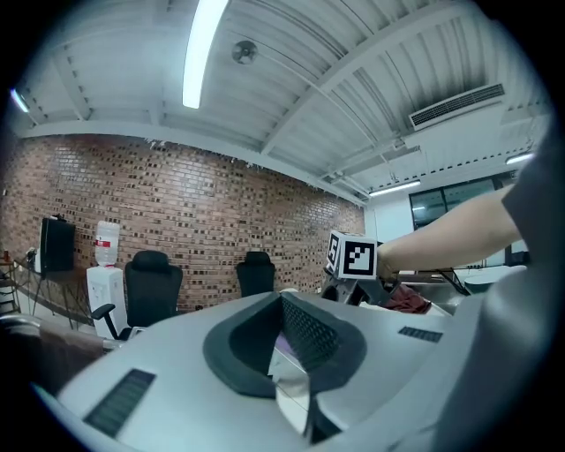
Tell me the distance from the viewpoint to point (375,207).
Answer: 396 centimeters
How distant is point (290,169) from point (175,265)?
Answer: 267 centimeters
How far does the camera sit from point (357,137)?
Answer: 215 centimeters
Give the depth of point (249,219) relative to the camera.
Answer: 210 centimeters
What distance is point (246,252) from the camera at?
Answer: 196 centimeters
Find the distance between point (175,265) and the camera.
Answer: 141 centimeters
Can you estimate how far point (375,207) is from point (249,219)?
Answer: 404 centimeters
